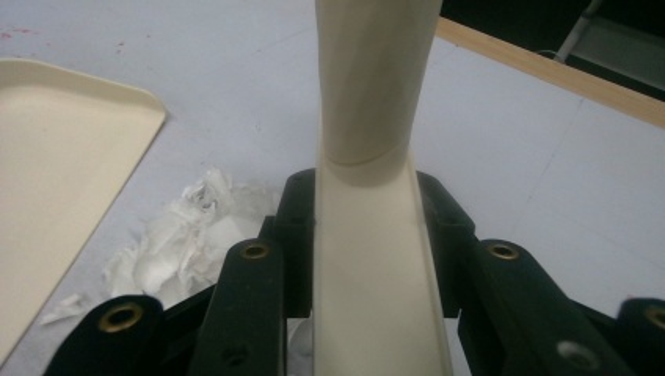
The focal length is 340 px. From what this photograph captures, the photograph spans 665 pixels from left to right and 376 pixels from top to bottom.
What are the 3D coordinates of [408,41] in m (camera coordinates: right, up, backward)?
(0.016, 0.030, -0.069)

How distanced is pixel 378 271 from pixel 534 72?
366 mm

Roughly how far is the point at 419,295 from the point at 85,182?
194 millimetres

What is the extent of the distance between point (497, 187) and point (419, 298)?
0.166 metres

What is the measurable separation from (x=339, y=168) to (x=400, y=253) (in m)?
0.030

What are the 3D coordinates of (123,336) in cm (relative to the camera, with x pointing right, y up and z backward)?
(-3.3, -2.3, -5.3)

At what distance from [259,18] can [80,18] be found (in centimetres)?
15.9

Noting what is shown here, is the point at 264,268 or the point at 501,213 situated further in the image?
the point at 501,213

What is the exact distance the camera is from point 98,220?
17.2 cm

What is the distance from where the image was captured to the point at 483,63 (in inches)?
12.40

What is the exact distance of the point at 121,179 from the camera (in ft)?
0.626

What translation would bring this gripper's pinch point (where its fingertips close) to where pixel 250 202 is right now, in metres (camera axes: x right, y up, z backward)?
(-0.053, -0.002, -0.073)

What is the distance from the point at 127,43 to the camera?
0.284 m

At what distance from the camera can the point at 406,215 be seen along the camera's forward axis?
86 mm

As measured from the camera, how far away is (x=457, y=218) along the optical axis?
0.082m

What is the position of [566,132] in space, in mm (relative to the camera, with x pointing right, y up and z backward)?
(178, 42, -256)

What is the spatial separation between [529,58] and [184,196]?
0.381m

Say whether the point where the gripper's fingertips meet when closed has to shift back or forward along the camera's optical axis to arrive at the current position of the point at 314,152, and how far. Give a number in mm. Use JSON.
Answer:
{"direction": "forward", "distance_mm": 106}

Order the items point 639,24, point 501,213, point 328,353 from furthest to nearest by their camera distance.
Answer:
point 639,24 → point 501,213 → point 328,353

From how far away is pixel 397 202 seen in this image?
3.51 inches

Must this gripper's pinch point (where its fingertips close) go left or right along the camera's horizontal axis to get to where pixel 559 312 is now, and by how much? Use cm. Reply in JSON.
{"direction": "right", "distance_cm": 2.8}

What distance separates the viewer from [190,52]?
0.931 feet

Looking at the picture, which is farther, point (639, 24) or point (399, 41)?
point (639, 24)

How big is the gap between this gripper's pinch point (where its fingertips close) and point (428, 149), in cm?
13.4

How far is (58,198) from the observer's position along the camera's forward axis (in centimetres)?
17.9

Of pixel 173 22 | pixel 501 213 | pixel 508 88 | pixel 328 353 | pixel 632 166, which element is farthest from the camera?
pixel 173 22

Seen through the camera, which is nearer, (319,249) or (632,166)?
(319,249)
